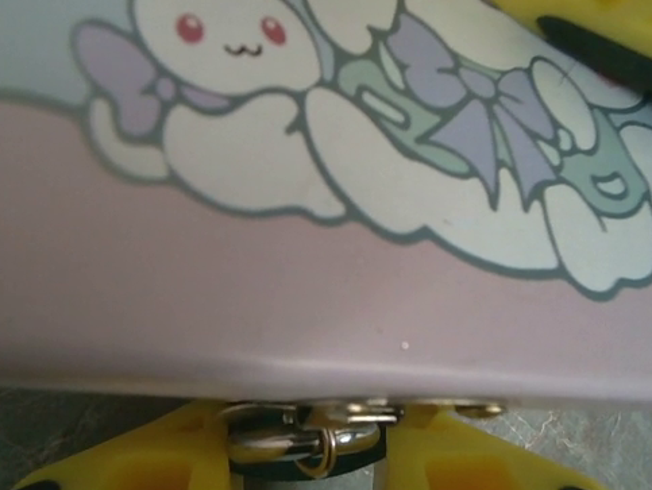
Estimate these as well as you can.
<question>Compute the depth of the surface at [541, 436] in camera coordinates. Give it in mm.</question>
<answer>~145 millimeters</answer>
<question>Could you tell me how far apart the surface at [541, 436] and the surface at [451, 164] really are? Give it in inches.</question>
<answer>~4.9 inches</answer>
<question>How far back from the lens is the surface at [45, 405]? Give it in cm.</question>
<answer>~8.7 centimeters</answer>
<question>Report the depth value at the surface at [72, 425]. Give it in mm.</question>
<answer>~89 millimeters</answer>
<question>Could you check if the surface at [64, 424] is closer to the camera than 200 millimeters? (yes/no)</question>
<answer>yes</answer>
